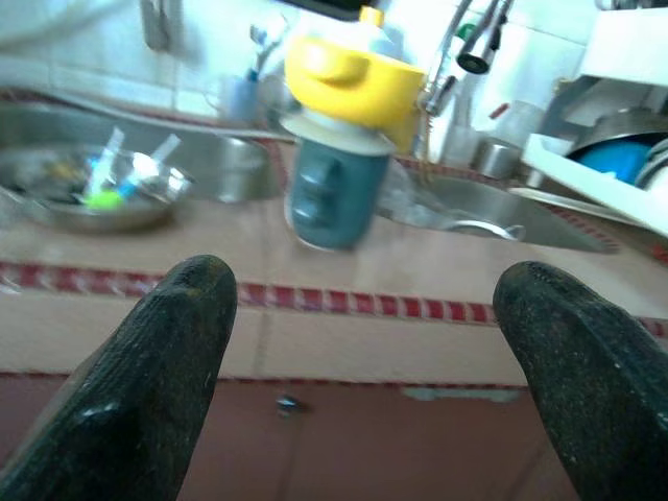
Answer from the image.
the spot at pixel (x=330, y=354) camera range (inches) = 12.8
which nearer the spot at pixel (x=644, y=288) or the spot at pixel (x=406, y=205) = spot at pixel (x=644, y=288)
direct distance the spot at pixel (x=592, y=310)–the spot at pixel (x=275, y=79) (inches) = 26.5
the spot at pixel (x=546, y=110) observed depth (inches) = 33.0
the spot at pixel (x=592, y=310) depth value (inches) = 2.9
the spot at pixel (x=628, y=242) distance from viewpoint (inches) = 24.6
